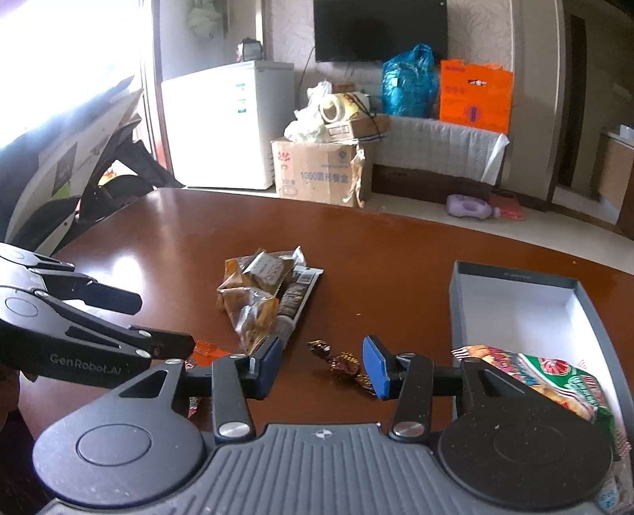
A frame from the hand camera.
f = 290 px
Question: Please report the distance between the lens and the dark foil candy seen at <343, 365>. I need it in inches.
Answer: 9.2 in

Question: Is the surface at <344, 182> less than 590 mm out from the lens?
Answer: no

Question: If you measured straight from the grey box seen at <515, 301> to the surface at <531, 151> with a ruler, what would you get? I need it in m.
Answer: 1.931 m

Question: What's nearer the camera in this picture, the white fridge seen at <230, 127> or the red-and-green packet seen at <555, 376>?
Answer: the red-and-green packet

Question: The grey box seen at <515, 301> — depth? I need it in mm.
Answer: 292 mm

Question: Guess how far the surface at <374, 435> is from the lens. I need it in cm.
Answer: 5.4 cm

